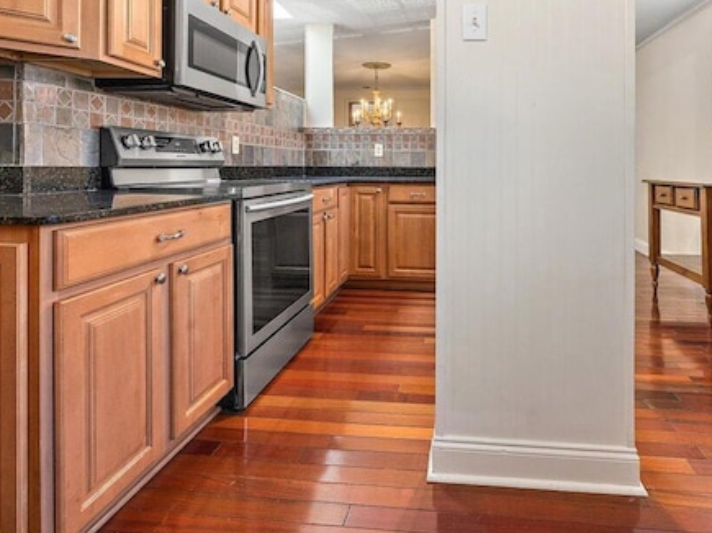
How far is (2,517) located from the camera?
144cm

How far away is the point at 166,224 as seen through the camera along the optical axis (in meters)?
1.84

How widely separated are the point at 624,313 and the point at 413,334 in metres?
1.91

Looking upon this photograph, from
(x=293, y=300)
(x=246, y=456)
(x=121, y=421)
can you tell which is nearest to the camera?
(x=121, y=421)

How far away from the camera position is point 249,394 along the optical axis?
8.23 feet

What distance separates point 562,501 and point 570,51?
4.23 ft

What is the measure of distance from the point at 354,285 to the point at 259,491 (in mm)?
3166

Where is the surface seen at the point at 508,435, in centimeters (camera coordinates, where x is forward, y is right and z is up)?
(184, 46, -51)

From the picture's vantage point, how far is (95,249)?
4.95 ft

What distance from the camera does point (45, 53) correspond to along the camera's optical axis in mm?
1979

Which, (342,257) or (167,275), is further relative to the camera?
(342,257)

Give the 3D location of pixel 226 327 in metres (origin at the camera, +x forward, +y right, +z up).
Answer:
(2.33, -0.47, -0.22)

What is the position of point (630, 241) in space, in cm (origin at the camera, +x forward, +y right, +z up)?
(169, 79, 7)

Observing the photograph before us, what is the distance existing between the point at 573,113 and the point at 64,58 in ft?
5.36

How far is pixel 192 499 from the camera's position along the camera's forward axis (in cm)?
183

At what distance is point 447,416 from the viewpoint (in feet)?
6.18

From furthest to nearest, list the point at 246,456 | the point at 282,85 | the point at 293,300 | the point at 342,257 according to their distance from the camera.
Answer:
the point at 282,85 > the point at 342,257 > the point at 293,300 > the point at 246,456

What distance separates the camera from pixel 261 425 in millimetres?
2335

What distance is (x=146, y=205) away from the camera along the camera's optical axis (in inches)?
68.1

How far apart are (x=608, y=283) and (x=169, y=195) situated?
1.42 m

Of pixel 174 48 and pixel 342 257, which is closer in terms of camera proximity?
pixel 174 48

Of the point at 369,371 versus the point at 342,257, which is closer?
the point at 369,371

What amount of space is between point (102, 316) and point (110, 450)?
350 mm
